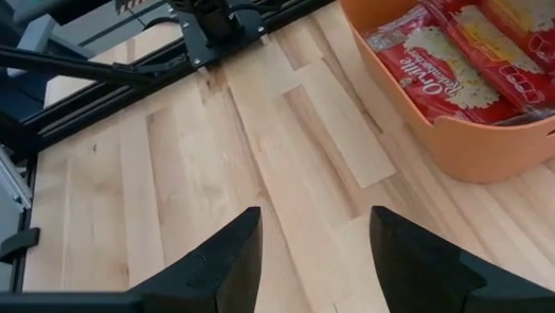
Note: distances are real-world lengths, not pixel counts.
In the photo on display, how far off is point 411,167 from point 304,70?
0.671 feet

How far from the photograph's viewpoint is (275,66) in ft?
1.622

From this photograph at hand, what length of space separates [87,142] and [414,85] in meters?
0.480

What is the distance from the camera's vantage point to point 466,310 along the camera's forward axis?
5.8 centimetres

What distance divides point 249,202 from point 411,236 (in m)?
0.317

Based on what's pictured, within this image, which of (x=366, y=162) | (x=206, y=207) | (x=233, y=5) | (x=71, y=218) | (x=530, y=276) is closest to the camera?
(x=530, y=276)

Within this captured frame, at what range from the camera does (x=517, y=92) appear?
0.276 meters

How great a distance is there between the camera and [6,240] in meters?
0.466

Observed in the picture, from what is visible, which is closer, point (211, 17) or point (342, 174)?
point (342, 174)

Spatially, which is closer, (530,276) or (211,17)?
(530,276)

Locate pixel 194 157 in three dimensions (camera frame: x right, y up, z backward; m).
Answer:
(-0.108, -0.002, -0.452)

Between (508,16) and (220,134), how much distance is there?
34.0cm

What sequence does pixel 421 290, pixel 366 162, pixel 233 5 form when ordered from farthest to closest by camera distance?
1. pixel 233 5
2. pixel 366 162
3. pixel 421 290

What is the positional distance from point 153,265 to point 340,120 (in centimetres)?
27.2

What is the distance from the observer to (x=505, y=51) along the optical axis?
300mm

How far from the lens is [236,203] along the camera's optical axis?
15.52 inches

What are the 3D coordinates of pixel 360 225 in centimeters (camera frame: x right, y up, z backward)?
(8.2, -6.8, -33.6)

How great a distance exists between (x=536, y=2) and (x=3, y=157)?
0.658m

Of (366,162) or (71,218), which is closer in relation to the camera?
(366,162)

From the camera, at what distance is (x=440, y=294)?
6.6 centimetres

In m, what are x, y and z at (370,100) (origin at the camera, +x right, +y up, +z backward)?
(0.112, 0.068, -0.411)

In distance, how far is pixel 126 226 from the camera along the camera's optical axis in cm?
42.7

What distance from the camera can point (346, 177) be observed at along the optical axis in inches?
14.47
